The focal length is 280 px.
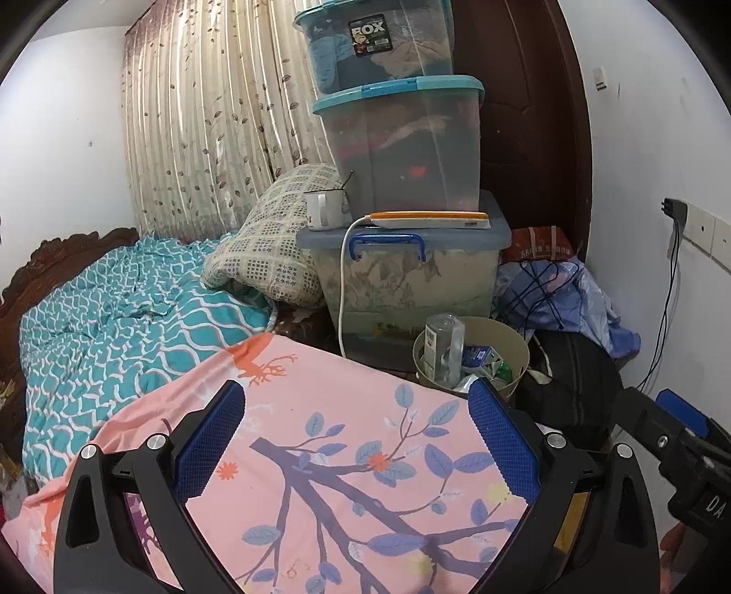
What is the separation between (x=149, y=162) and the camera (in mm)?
1445

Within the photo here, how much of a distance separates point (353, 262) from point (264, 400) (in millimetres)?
335

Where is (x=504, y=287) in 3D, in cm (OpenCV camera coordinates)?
(42.5, -5.8, 74.2)

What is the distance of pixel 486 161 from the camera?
1119 millimetres

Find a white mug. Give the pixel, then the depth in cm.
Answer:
(322, 210), 54.5 cm

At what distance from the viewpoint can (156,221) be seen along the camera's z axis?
67.84 inches

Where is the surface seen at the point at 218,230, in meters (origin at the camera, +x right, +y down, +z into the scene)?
(-0.870, -0.473, 1.535)

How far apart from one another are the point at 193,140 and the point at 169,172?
0.363 m

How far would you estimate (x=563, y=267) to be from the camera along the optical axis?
0.671 m

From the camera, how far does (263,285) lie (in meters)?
0.669

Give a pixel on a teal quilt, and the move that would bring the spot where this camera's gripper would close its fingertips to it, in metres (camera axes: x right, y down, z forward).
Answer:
[124,320], offset (-0.975, 0.020, 0.730)

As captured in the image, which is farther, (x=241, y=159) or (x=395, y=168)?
(x=241, y=159)

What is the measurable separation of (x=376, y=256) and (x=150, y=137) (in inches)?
81.67

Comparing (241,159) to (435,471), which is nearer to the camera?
(435,471)

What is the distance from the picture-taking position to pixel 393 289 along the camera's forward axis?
594 mm

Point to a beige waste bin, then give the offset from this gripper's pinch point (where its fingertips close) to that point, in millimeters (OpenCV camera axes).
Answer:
(516, 361), offset (298, 67, 331)

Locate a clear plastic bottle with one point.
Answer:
(443, 347)

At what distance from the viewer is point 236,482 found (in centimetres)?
28.4

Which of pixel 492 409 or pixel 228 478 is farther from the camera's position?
pixel 228 478

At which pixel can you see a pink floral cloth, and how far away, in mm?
(347, 466), 298 mm

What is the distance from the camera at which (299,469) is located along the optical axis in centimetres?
30.0

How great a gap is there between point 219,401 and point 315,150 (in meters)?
1.290
